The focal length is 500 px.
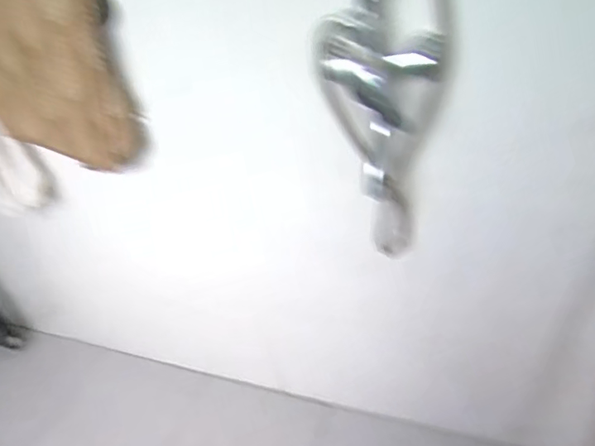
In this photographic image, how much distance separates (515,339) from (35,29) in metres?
1.065

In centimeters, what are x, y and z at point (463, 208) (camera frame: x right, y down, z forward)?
(33.4, -2.8, 100.2)

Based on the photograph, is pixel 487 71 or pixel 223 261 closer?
pixel 487 71

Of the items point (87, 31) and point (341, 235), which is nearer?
point (87, 31)

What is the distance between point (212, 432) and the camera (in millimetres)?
1363

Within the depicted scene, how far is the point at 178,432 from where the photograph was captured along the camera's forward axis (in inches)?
55.32

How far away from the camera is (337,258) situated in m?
1.306

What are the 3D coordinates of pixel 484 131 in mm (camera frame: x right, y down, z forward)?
(336, -163, 895)

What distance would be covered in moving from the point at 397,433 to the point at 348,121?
87.9 centimetres

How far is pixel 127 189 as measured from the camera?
145.3 centimetres

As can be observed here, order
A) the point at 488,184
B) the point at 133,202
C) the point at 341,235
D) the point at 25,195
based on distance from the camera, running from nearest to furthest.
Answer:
the point at 488,184 → the point at 25,195 → the point at 341,235 → the point at 133,202

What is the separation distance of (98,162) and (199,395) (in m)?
0.795

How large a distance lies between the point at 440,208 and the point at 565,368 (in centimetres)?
39.6

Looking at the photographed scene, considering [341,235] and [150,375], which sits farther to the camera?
[150,375]

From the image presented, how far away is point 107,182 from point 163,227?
0.654 feet

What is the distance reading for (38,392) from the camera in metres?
1.675

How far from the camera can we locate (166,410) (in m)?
1.478

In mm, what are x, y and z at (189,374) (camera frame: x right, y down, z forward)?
(-328, 464, 1559)

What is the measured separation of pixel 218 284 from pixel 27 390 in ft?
2.498

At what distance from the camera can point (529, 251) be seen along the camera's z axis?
0.915 meters

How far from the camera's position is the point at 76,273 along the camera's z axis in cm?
160.1

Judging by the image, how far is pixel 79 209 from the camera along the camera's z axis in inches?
57.82

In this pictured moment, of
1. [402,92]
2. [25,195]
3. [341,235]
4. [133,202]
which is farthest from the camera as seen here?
[133,202]
